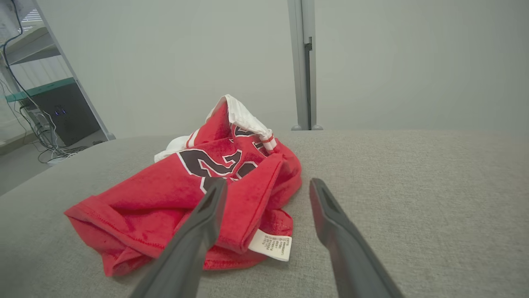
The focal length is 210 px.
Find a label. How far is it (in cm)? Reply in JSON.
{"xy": [271, 243], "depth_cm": 16.2}
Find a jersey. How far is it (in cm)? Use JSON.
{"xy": [198, 182], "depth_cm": 19.4}
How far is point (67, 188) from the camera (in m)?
0.33
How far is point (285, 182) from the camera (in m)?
0.21
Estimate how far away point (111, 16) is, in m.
0.69
